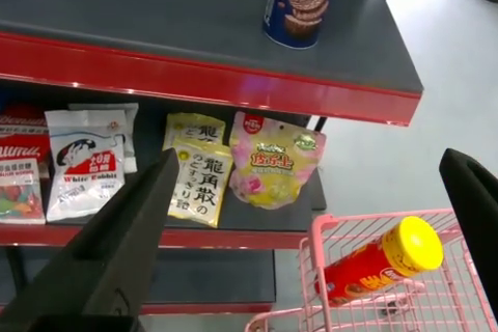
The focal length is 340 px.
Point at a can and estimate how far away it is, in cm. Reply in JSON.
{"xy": [403, 254], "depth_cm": 40.9}
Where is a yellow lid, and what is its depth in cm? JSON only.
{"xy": [419, 238], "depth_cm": 41.9}
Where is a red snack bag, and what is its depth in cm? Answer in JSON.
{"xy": [4, 201], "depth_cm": 60.5}
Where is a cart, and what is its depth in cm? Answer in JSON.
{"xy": [412, 326], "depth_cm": 114.5}
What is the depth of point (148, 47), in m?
0.326
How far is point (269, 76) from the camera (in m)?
0.356
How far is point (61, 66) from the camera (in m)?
0.318
